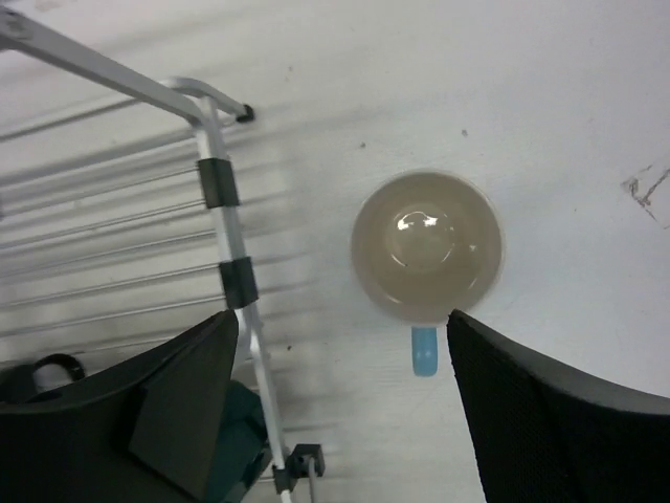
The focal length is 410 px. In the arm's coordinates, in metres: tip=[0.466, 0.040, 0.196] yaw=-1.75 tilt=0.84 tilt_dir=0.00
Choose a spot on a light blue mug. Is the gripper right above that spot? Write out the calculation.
Light blue mug: pixel (426, 236)
Going straight down, the gripper lands at: (366, 284)
Gap right in the picture ≈ 0.032 m
Gap up in the picture ≈ 0.026 m
Picture right, in the arm's axes = (cos(yaw), sin(yaw)) = (cos(-1.75), sin(-1.75)) = (-0.178, -0.984)
Picture up, in the arm's axes = (-sin(yaw), cos(yaw)) = (0.984, -0.178)
Move = gap right × picture right + gap up × picture up = 0.032 × (-0.178, -0.984) + 0.026 × (0.984, -0.178) = (0.020, -0.036) m
Target = tip + move = (0.466, 0.040) + (0.020, -0.036) = (0.486, 0.004) m
Distance to move = √(0.020² + (-0.036)²) = 0.041 m
Lined up (within 0.02 m)? 0.041 ≥ 0.02, so no
